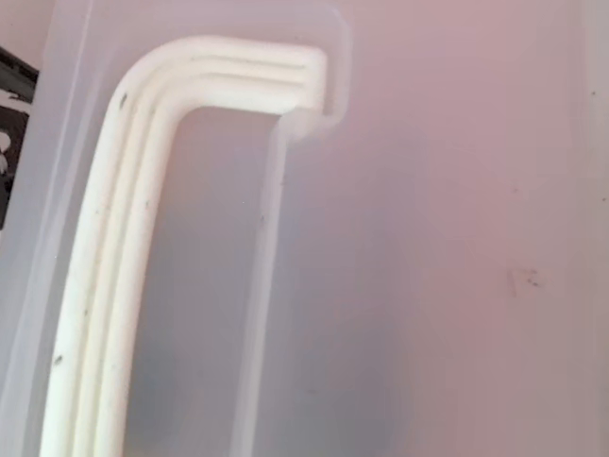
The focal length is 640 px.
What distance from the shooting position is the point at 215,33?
0.158 metres

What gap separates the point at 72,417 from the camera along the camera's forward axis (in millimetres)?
119

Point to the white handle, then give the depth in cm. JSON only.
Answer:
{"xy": [99, 262], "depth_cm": 12.6}

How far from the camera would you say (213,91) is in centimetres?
15.0

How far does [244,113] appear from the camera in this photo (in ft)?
0.510

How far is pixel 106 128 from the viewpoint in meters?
0.135

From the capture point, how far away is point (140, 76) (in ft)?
0.463
